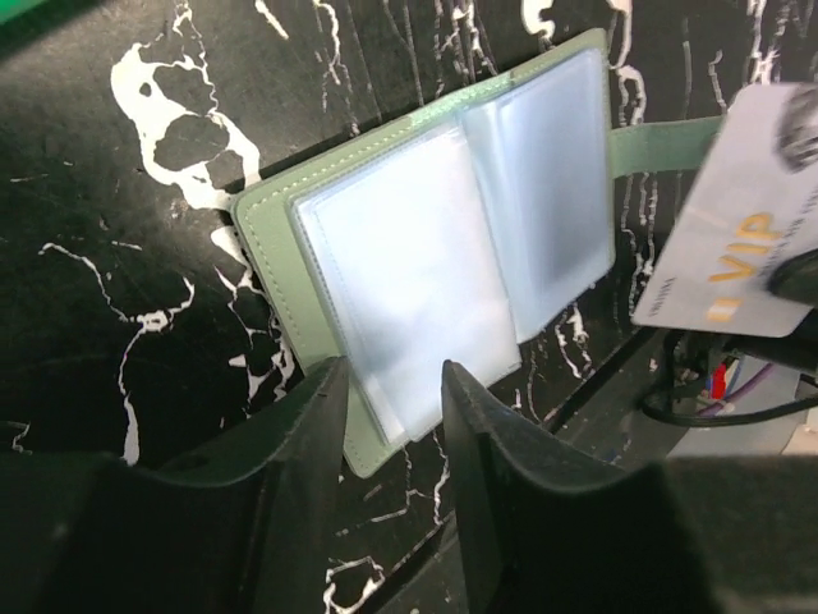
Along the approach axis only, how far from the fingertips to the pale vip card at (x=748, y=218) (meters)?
0.032 meters forward.
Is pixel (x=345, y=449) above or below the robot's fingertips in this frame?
Pixel (x=345, y=449) appears below the robot's fingertips in the frame.
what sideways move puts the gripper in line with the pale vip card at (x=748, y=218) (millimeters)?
I'd say 104 millimeters right.
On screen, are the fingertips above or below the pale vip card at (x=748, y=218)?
The fingertips appear below the pale vip card at (x=748, y=218) in the photo.
